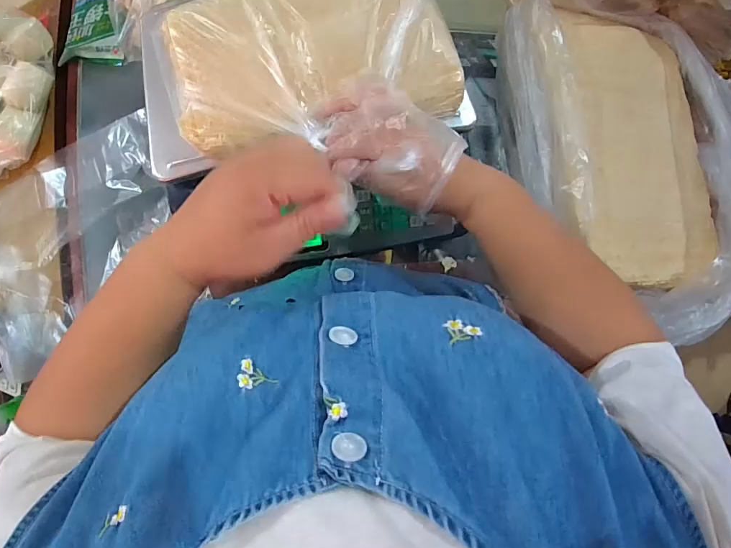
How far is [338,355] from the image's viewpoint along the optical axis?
0.829 ft

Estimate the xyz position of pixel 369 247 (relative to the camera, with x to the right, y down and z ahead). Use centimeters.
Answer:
(0.5, -3.1, 51.7)

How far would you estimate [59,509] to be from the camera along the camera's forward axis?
0.163 metres

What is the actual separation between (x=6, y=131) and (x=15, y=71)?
8.8cm

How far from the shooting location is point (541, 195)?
483 mm

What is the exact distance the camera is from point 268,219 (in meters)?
0.256

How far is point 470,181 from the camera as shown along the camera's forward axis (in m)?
0.331

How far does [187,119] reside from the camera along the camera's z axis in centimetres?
38.1

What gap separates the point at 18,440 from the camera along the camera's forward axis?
0.753ft

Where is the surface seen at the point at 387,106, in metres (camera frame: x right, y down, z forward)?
(0.023, -0.134, 0.340)

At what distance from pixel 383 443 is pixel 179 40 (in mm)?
392

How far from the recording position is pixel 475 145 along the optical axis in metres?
0.632

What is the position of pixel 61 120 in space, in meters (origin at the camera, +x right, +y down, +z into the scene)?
(-0.429, -0.244, 0.510)

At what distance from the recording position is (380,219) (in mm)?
496
